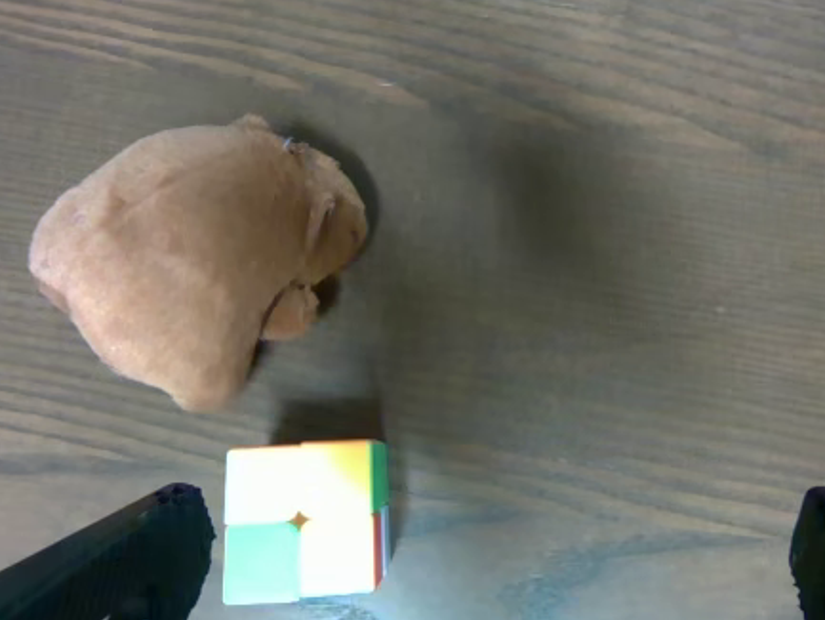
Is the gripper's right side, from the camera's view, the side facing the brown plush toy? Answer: no
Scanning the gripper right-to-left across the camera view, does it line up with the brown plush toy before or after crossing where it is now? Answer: after
